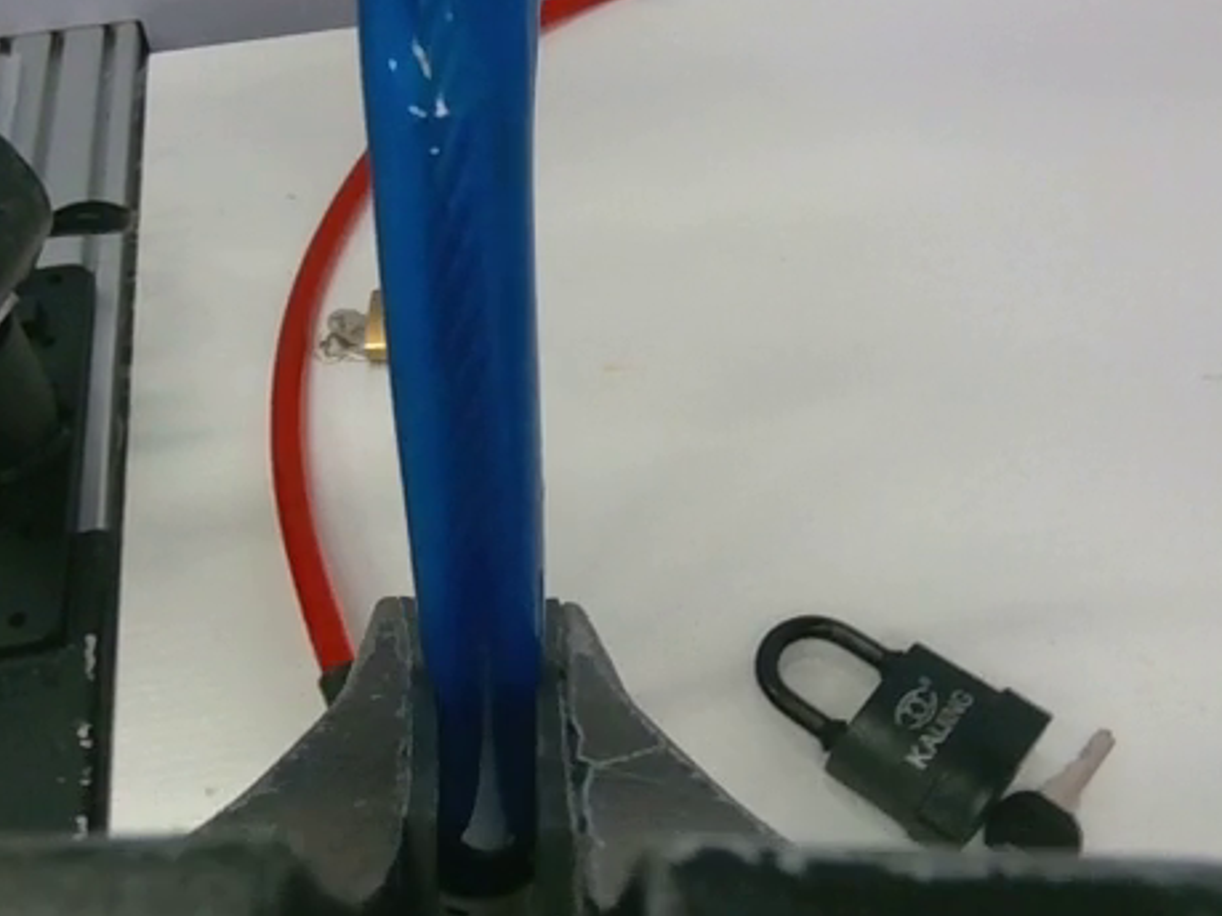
how long is the thing, the small black padlock near (933, 744)
Roughly is fine. Write numbers in words.
Nine centimetres
Measured side to side, is the small black padlock near (933, 744) larger than 2.5 centimetres?
Yes
What is the depth value of the small black padlock near (933, 744)? Roughly is fine. Write numbers in words.
Thirty-five centimetres
